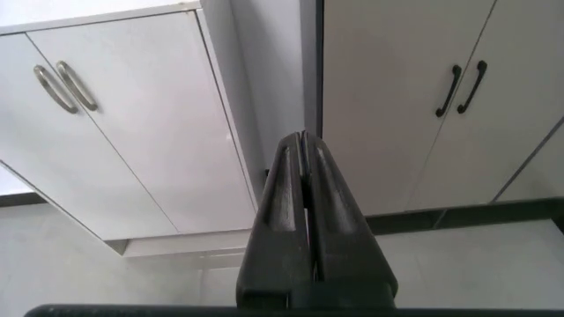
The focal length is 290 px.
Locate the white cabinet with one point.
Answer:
(132, 132)

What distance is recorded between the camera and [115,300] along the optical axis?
33.06 inches
